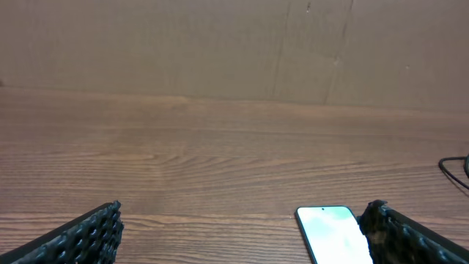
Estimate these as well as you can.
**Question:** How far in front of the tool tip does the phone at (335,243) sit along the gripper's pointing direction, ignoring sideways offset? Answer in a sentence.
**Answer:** The forward distance from the fingertips along the gripper's pointing direction to the phone at (335,243) is 11.7 centimeters.

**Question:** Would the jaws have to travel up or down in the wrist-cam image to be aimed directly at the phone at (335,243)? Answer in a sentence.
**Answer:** In the camera picture, the vertical way to aim at the phone at (335,243) is down.

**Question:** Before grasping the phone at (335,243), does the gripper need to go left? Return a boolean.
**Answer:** False

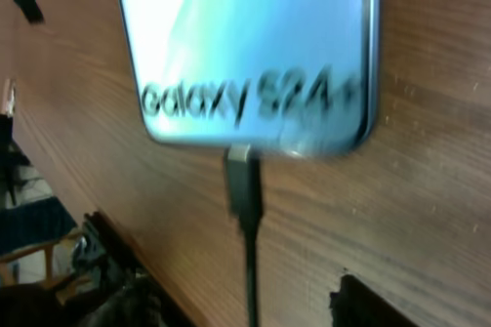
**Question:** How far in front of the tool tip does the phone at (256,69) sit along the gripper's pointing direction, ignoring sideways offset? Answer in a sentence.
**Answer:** The forward distance from the fingertips along the gripper's pointing direction to the phone at (256,69) is 0.9 centimeters.

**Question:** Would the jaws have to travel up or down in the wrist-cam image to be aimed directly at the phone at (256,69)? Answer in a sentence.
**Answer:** In the camera picture, the vertical way to aim at the phone at (256,69) is up.

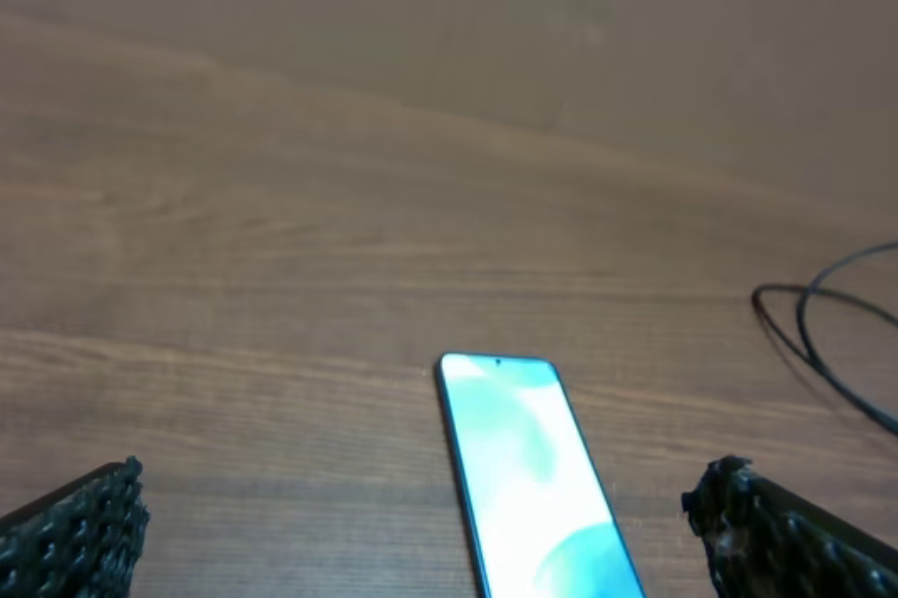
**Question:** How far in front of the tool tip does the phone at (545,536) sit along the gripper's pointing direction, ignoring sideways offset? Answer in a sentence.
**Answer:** The forward distance from the fingertips along the gripper's pointing direction to the phone at (545,536) is 10.5 centimeters.

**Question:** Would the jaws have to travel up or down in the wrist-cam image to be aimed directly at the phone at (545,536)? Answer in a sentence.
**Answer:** In the camera picture, the vertical way to aim at the phone at (545,536) is down.

